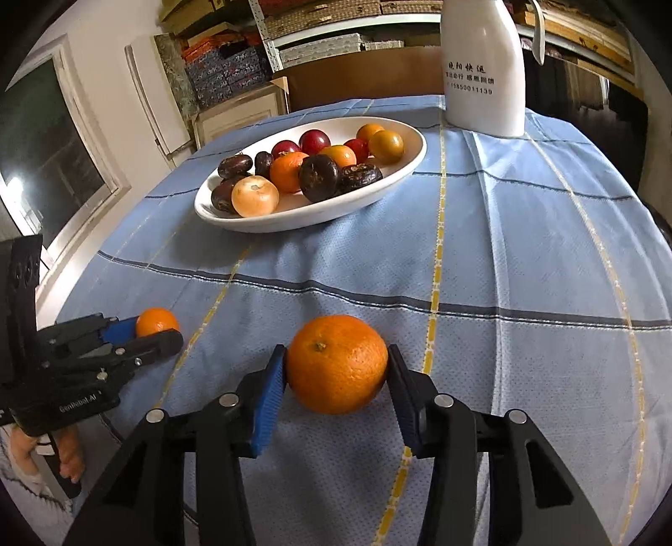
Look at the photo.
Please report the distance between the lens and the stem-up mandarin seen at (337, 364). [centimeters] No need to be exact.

10 cm

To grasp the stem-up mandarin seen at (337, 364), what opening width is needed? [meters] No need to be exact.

0.04 m

